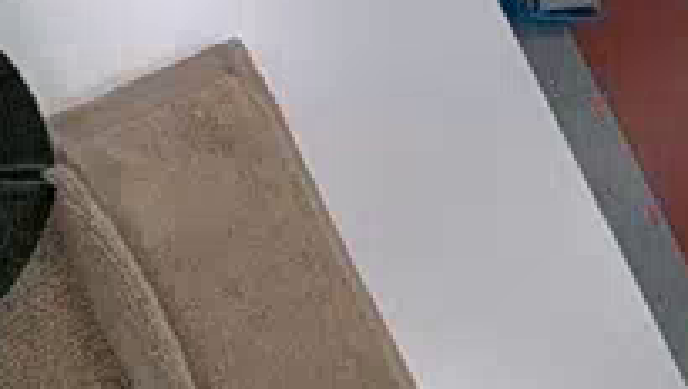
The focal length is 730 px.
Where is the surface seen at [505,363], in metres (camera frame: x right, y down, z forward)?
(0.082, 0.087, 0.382)

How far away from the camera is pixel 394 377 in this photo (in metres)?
0.34

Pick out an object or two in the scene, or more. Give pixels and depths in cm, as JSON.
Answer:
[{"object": "towel", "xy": [256, 280], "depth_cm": 30.1}]

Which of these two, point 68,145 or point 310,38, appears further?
point 310,38

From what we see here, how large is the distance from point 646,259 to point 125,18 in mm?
1923

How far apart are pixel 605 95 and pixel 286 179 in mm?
1926

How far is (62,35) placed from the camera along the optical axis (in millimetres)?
277

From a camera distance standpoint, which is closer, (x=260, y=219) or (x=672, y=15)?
(x=260, y=219)

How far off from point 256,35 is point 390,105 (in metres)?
0.08

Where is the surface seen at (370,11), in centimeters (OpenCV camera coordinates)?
(1.4, -9.7, 38.4)

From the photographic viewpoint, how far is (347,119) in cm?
35.6

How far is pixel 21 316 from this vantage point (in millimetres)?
240

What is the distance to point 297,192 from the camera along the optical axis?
1.067ft

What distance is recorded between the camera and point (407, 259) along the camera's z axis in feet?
1.18

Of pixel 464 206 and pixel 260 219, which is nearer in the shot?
pixel 260 219

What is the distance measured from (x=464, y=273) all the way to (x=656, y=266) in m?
1.80

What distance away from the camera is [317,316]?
31.6 cm

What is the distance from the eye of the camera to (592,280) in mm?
442
